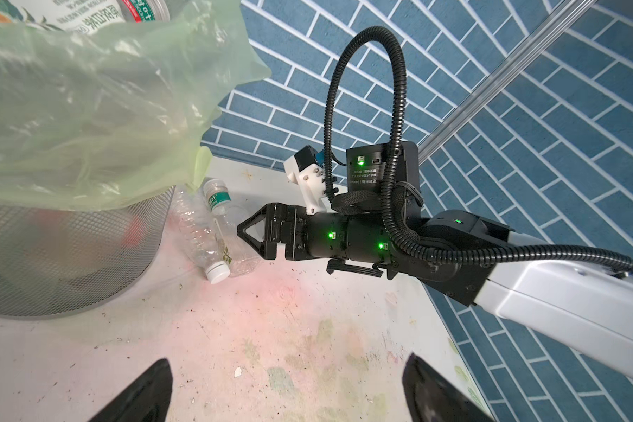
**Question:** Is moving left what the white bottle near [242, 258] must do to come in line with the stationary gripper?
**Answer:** Nope

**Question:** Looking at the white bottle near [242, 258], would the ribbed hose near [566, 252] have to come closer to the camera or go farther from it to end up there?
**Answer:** Farther

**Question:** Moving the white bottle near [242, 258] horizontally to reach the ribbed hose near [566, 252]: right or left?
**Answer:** Right

